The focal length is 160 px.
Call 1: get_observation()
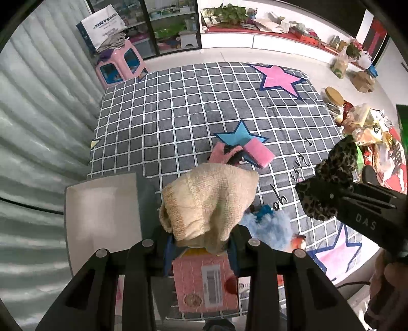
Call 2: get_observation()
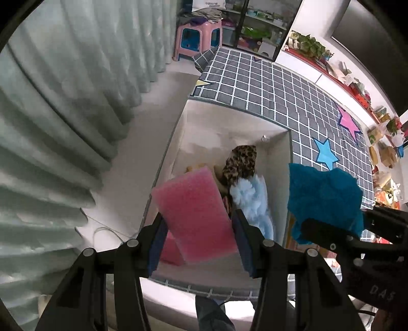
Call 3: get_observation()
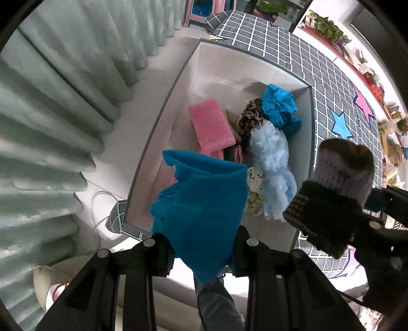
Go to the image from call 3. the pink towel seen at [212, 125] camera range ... 19.2 centimetres
